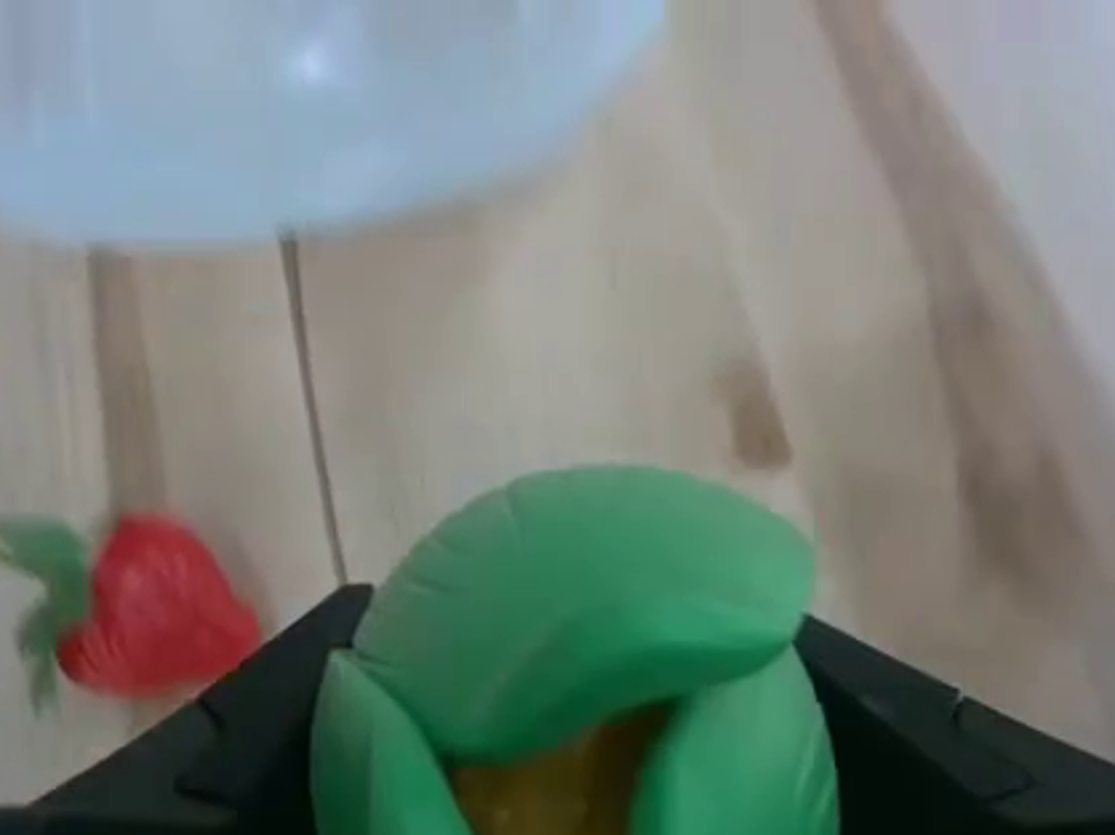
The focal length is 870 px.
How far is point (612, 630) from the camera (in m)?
0.066
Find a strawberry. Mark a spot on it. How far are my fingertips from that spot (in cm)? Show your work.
Where the fingertips would meet: at (572, 626), depth ≈ 10.9 cm
Strawberry: at (140, 622), depth ≈ 13.9 cm
Forward = object depth − fingertip depth = 13.9 − 10.9 = 3.0 cm
Right of the fingertips ≈ -6.7 cm
Down from the fingertips ≈ 0.5 cm
Total distance = √(forward² + right² + down²) = √(3.0² + (-6.7)² + 0.5²) = 7.4 cm
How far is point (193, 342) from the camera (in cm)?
18.1
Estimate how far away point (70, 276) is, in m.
0.190
